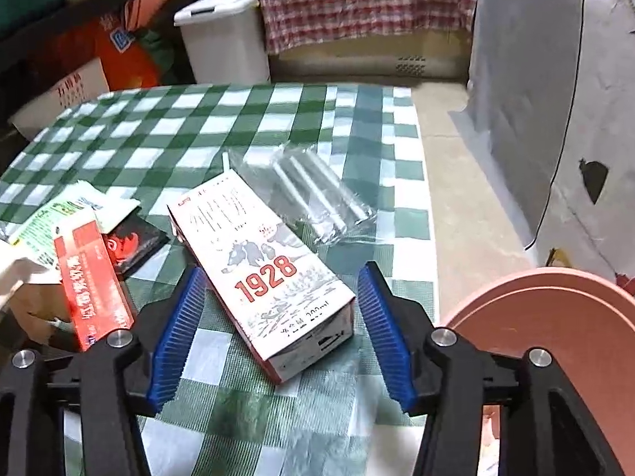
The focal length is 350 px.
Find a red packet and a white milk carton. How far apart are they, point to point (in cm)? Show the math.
Red packet: pixel (100, 310), depth ≈ 15.8 cm
White milk carton: pixel (287, 305), depth ≈ 14.0 cm
Gap in the image plane ≈ 10.0 cm
Depth gap = 15.8 - 14.0 = 1.8 cm
Straight-line distance = √(gap in the image plane² + depth gap²) = √(10.0² + 1.8²) = 10.2 cm
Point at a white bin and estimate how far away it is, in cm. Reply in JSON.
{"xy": [222, 25], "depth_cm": 77.2}
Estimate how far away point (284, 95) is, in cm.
37.6
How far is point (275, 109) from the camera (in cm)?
35.2
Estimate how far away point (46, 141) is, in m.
0.388
